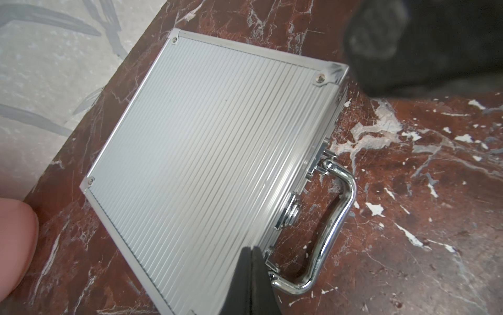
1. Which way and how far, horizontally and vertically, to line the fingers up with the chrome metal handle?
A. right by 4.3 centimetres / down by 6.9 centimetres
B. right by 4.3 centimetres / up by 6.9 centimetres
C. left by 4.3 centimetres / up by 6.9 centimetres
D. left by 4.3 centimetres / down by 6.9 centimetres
A
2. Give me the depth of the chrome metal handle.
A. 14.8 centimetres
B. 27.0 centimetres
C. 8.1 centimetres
A
